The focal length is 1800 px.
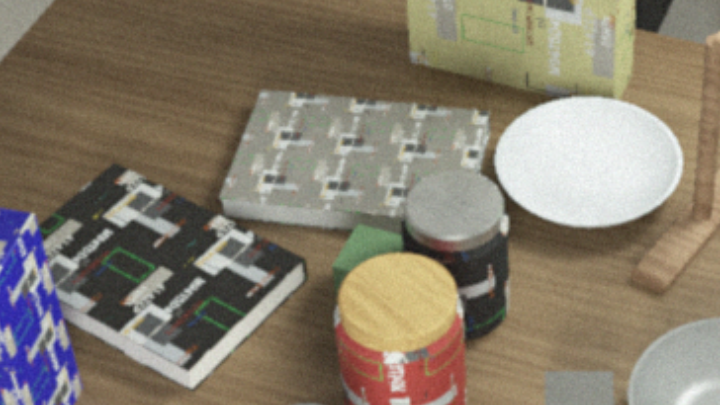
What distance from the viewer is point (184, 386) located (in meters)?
1.29

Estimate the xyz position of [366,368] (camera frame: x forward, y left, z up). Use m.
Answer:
(1.171, -0.005, -0.108)

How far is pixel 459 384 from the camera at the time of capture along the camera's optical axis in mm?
1210

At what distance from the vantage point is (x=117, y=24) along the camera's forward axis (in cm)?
159.5

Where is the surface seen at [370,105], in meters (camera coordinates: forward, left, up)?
(1.463, -0.009, 0.079)

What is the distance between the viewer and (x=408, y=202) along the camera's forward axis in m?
1.25

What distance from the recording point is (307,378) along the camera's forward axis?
4.233ft

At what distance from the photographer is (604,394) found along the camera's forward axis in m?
1.20

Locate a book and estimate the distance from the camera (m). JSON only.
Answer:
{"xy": [345, 159], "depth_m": 1.420}

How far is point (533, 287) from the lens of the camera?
1336 millimetres

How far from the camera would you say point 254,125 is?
4.774ft

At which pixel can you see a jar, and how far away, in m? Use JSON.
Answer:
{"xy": [402, 354], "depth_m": 1.159}
